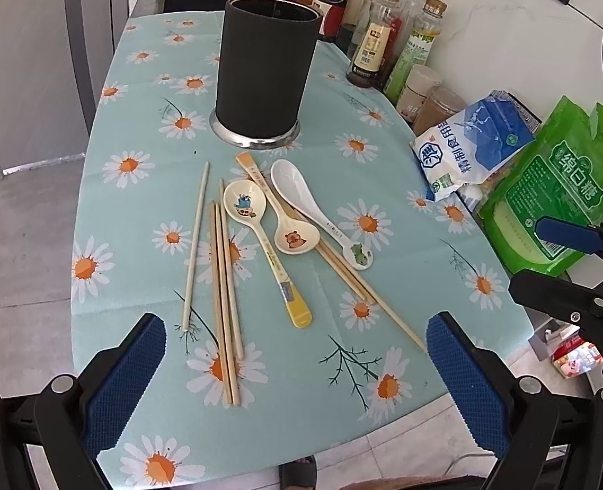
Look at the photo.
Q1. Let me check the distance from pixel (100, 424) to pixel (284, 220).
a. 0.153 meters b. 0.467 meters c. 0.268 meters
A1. c

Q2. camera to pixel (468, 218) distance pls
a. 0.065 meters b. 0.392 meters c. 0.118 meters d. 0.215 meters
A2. b

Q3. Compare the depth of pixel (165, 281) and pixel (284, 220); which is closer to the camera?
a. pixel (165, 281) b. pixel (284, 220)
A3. a

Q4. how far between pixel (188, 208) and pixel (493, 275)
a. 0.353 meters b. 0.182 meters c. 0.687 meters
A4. a

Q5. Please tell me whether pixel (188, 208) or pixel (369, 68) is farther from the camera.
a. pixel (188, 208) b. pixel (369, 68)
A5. b

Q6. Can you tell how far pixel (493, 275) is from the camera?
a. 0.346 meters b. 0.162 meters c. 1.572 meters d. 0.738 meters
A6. a

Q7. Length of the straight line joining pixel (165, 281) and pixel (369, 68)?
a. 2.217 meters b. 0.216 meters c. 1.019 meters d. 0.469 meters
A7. d

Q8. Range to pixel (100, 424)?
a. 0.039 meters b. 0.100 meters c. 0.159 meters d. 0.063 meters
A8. d

